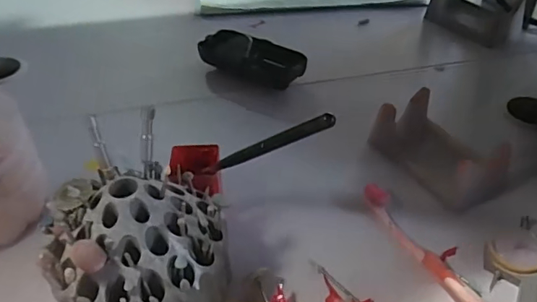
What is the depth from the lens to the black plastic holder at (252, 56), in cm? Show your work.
Opposite edges: (200, 41), (302, 75)
Physical span across the view ≈ 11.0 cm
Span in pixels = √((302 − 200)² + (75 − 41)²) = 108 px
Focal length ≈ 500 px
Depth = focal length × physical span ÷ span in pixels = 500 × 11.0 ÷ 108 = 50.9 cm
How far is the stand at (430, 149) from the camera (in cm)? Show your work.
Opposite edges: (380, 107), (501, 189)
Physical span across the view ≈ 12.1 cm
Span in pixels = √((501 − 380)² + (189 − 107)²) = 146 px
Depth = focal length × physical span ÷ span in pixels = 500 × 12.1 ÷ 146 = 41.4 cm
